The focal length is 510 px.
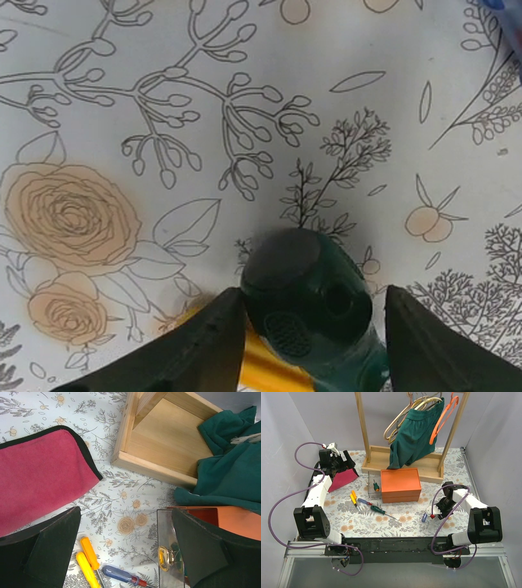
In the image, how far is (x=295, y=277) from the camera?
0.425 feet

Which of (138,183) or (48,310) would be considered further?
(48,310)

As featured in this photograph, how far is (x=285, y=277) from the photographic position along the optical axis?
131 mm

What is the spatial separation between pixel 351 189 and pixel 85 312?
0.331ft

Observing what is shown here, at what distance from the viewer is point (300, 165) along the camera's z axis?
141 millimetres

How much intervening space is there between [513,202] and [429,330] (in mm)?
62

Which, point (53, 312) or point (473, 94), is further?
point (53, 312)

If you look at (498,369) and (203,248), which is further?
(203,248)

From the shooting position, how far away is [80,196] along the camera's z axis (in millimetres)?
153

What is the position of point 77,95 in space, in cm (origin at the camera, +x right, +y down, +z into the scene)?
(-4.6, -2.5, 13.6)

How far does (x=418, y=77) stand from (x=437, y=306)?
80 millimetres

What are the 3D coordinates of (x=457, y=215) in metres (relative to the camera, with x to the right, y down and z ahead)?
(0.058, 0.006, 0.145)

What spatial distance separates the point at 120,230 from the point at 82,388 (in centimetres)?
8.6

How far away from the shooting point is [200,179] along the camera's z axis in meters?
0.146

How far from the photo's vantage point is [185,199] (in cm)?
15.0

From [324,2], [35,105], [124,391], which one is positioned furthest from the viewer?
[35,105]

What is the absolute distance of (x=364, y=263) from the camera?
157 mm

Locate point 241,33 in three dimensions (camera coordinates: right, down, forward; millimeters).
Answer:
(-4, -38, 124)

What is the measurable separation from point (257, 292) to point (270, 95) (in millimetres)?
51

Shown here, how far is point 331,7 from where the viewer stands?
0.390 feet

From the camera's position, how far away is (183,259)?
0.162 m

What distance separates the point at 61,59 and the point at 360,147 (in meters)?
0.078

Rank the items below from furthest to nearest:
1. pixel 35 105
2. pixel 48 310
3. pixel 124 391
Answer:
pixel 48 310, pixel 35 105, pixel 124 391
